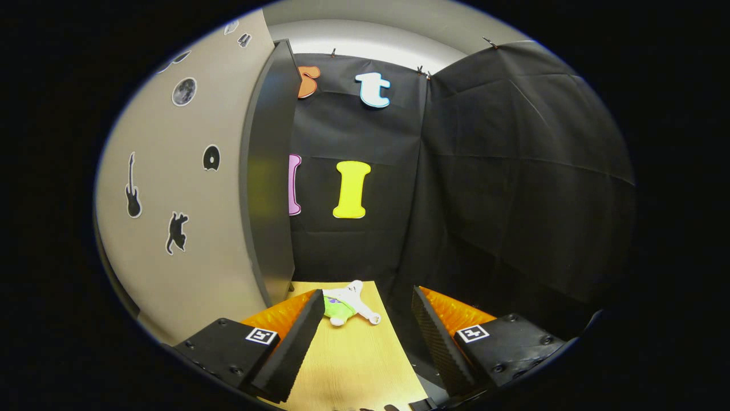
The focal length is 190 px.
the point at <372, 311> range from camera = 60 centimetres
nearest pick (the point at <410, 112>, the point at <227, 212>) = The point at <227, 212>
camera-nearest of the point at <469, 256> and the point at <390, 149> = The point at <469, 256>
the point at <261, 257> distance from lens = 36 centimetres
